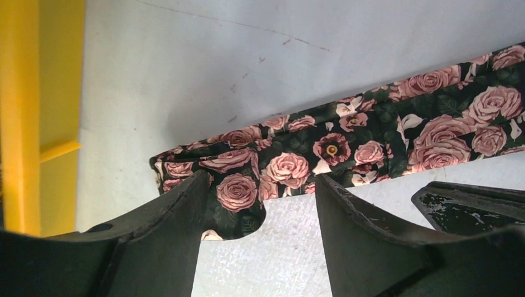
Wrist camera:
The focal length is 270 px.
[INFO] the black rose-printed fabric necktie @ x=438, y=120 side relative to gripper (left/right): right
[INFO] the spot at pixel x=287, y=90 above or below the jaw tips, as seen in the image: above
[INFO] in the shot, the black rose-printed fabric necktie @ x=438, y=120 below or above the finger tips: above
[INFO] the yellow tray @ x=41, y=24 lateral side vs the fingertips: left
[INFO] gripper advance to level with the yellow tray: 2.1 inches
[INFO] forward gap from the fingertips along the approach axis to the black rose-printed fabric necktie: 1.6 inches
